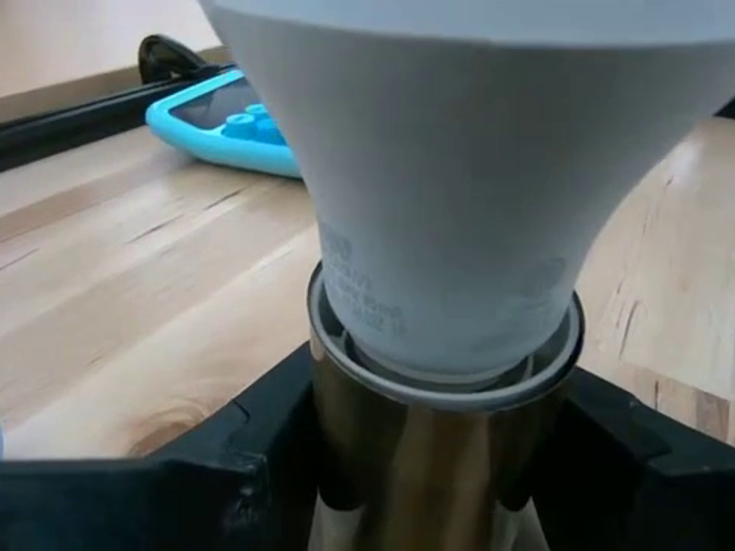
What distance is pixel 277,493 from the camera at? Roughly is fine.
6 cm

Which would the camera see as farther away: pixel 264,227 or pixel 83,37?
pixel 83,37

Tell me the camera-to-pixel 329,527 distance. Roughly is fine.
9 cm

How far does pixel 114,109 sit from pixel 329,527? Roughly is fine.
32 cm

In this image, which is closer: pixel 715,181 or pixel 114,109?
pixel 715,181

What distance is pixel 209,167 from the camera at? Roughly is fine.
29 cm

